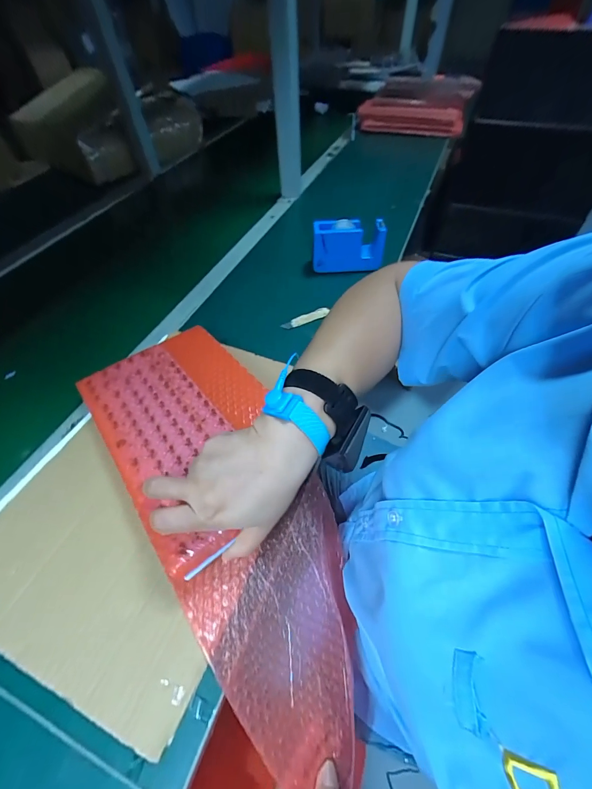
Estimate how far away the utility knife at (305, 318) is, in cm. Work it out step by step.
Opposite edges: (282, 328), (330, 309)
Actual size parallel to the image plane: about 8.6 cm
Size in pixels = sqrt((330 - 282)^2 + (328 - 309)^2) = 52 px
Focal length: about 340 px
Distance from the camera = focal length * actual size / size in pixels = 340 * 8.6 / 52 = 56.2 cm
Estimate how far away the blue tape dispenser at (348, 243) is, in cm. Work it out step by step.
Opposite edges: (312, 246), (385, 246)
Actual size parallel to the image plane: about 13.5 cm
Size in pixels = 385 - 312 = 73 px
Distance from the camera = focal length * actual size / size in pixels = 340 * 13.5 / 73 = 62.9 cm
